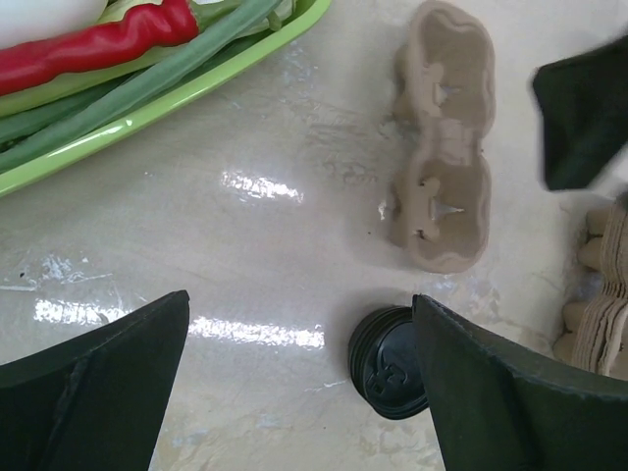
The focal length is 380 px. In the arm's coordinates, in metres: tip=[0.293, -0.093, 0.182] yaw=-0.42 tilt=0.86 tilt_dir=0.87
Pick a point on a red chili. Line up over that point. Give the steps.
Red chili: pixel (29, 64)
Where the gripper would land: (243, 263)
Offset right in the image ≈ -0.118 m
Offset up in the image ≈ 0.110 m
Image right, in the arm's axes = (cos(yaw), sin(yaw)) = (cos(-0.42), sin(-0.42)) = (0.913, -0.408)
Image up, in the arm's axes = (-sin(yaw), cos(yaw)) = (0.408, 0.913)
Move = offset right · image right + offset up · image up = -0.118 · (0.913, -0.408) + 0.110 · (0.408, 0.913) = (-0.063, 0.149) m
Target = tip + move = (0.293, -0.093) + (-0.063, 0.149) = (0.230, 0.056) m
Distance to move = √((-0.063)² + 0.149²) = 0.162 m
Already lined up (within 0.02 m)? 0.162 ≥ 0.02, so no
